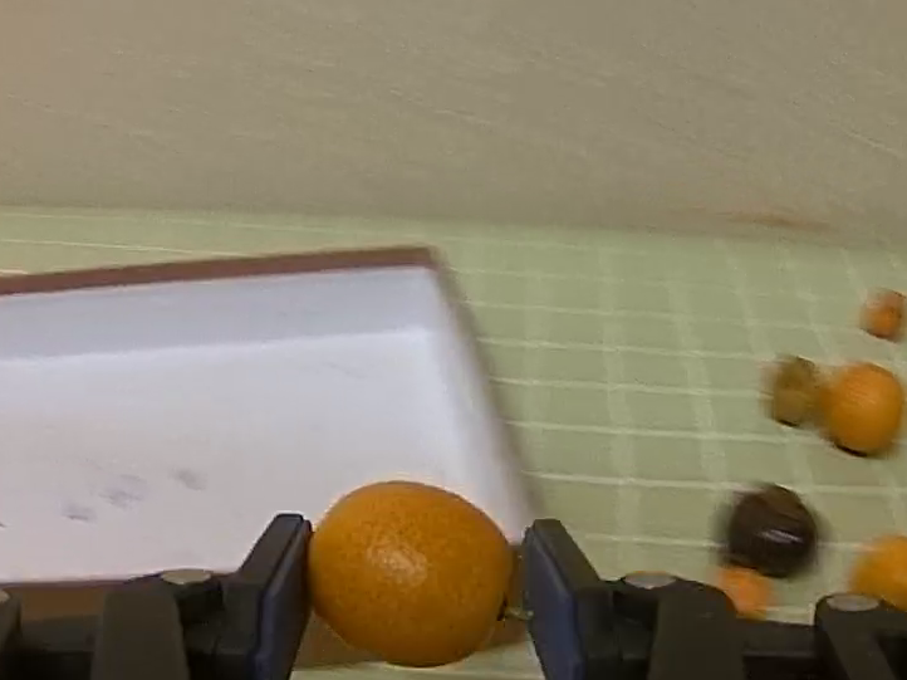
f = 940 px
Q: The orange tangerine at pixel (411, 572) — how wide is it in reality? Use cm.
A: Just about 3 cm.
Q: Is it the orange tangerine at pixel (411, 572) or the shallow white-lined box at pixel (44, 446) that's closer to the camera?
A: I'd say the orange tangerine.
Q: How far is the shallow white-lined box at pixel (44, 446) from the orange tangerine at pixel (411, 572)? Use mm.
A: About 283 mm.
